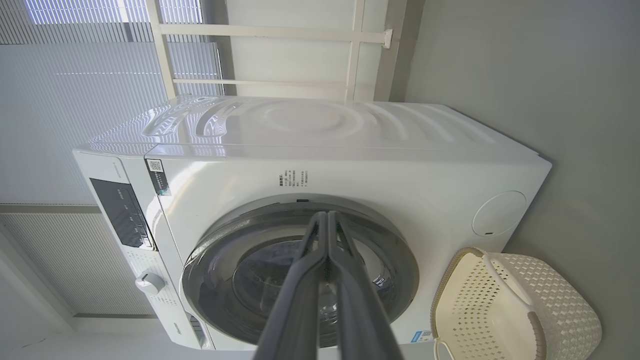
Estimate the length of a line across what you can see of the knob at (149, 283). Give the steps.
Physical size ≈ 5.0 cm
Endpoints: (138, 277), (160, 289)
Apparent size = sqrt((160 - 138)^2 + (289 - 277)^2) = 25 px
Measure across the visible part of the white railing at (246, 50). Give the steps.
Physical size ≈ 80.7 cm
Endpoints: (156, 50), (359, 50)
Apparent size = 359 - 156 = 203 px
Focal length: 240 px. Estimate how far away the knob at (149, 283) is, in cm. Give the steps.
Distance = focal length * physical size / apparent size = 240 * 5.0 / 25 = 48.0 cm
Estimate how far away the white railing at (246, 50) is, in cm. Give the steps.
Distance = focal length * physical size / apparent size = 240 * 80.7 / 203 = 95.4 cm
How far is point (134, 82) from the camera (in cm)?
108.1
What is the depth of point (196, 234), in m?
0.432
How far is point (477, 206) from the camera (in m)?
0.447
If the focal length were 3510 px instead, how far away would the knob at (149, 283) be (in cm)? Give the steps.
Distance = focal length * physical size / apparent size = 3510 * 5.0 / 25 = 702.0 cm
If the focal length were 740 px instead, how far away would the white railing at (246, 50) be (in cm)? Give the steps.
Distance = focal length * physical size / apparent size = 740 * 80.7 / 203 = 294.2 cm
